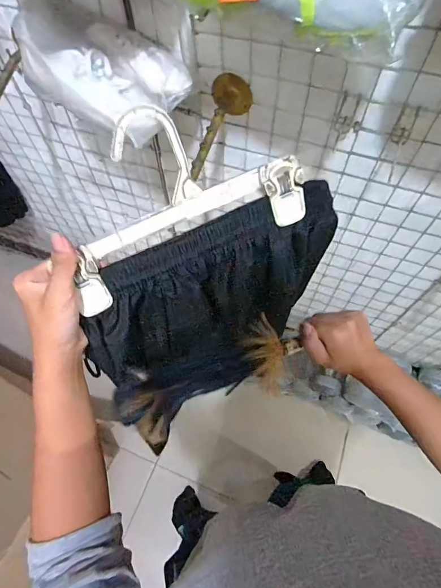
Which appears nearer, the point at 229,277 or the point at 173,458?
the point at 229,277

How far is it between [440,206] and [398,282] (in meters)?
0.281

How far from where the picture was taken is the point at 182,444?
1.261 meters

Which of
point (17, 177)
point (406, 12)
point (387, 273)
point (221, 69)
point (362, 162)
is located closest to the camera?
point (406, 12)

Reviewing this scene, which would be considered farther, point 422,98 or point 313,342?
point 422,98

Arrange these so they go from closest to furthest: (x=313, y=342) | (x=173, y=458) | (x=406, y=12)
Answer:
(x=406, y=12) → (x=313, y=342) → (x=173, y=458)

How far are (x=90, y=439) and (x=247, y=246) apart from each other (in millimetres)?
247

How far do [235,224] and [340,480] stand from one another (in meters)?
1.228

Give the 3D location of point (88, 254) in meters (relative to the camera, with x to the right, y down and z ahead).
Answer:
(-0.118, -0.036, 0.321)

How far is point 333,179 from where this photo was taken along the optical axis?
2.353 feet

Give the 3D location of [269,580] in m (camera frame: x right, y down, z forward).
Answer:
(0.033, 0.192, 0.243)

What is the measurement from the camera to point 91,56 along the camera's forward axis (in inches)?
20.15

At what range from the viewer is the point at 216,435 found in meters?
1.295

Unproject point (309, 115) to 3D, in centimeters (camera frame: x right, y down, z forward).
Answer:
(15.3, -30.8, 61.7)

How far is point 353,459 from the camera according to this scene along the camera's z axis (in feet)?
4.102

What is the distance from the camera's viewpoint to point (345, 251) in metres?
0.897

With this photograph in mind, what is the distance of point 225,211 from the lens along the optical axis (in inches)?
13.43

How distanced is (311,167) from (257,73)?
208mm

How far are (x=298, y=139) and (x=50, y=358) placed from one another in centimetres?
57.4

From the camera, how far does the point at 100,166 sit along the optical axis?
0.942 metres

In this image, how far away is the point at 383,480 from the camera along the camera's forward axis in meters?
1.201

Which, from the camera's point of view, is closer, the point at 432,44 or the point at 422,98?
the point at 432,44

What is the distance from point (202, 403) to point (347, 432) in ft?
1.704
